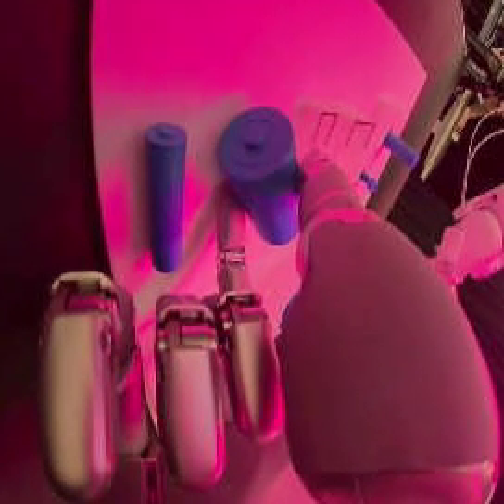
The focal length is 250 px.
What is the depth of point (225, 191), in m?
0.125
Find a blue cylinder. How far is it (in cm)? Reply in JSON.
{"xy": [163, 145], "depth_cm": 7.5}
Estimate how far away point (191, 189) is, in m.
0.110
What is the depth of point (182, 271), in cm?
13.7
